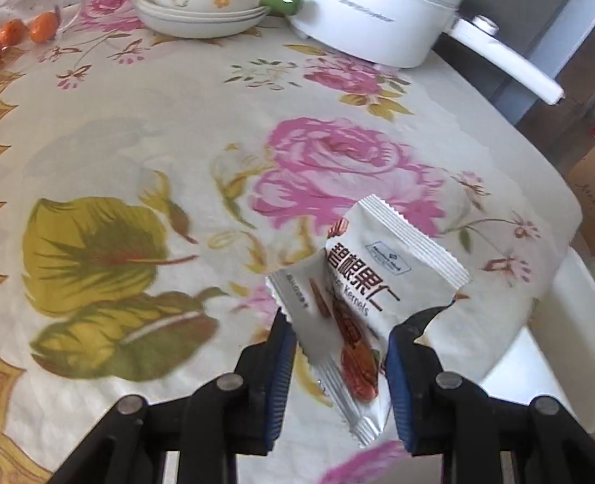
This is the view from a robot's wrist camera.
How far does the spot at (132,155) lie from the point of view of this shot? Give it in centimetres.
21.7
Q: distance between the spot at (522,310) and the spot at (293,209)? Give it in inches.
8.0
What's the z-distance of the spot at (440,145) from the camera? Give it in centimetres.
31.8
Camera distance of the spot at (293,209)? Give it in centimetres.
22.8
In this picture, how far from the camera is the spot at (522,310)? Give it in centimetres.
22.6
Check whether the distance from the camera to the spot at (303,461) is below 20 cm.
yes
